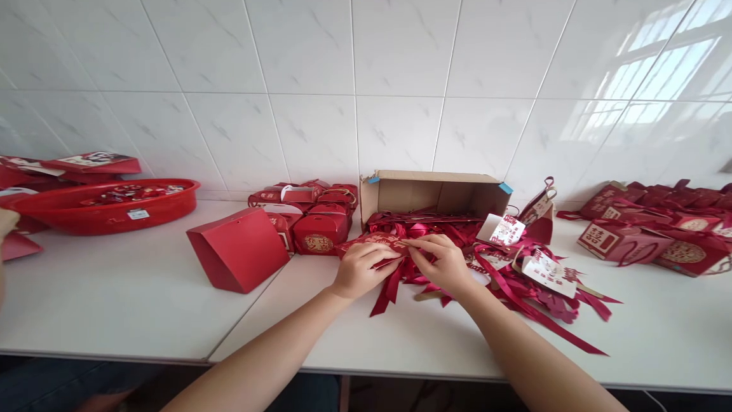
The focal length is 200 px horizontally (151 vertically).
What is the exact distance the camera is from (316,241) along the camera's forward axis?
440 mm

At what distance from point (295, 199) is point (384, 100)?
452mm

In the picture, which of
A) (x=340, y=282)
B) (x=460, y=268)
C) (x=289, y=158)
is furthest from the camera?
(x=289, y=158)

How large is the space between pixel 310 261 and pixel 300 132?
521 millimetres

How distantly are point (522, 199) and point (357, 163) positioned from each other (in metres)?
0.63

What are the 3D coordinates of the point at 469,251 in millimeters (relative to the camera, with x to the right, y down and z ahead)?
(229, 133, 416)

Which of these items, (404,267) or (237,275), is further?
(404,267)

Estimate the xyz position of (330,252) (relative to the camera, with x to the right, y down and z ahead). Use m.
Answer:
(-0.078, 0.139, 0.456)

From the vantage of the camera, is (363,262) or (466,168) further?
(466,168)

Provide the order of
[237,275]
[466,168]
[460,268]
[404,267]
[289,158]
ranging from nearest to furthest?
[460,268]
[237,275]
[404,267]
[466,168]
[289,158]

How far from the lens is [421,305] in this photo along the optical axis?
0.32 metres

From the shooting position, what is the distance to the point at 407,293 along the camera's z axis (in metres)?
0.34

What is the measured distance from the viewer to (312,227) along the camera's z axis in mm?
428

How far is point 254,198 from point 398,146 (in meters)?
0.48

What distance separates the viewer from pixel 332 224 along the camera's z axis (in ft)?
1.40

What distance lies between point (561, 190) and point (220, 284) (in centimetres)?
100.6

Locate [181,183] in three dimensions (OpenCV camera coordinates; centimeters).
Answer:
(-61.3, -10.0, 74.5)

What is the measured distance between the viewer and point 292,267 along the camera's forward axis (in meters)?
0.43

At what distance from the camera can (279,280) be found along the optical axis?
39.1cm

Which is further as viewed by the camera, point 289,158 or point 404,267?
point 289,158

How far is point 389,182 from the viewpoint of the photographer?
58.8 cm

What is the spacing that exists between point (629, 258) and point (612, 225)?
0.11 metres

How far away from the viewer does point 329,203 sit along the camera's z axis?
53.2 cm
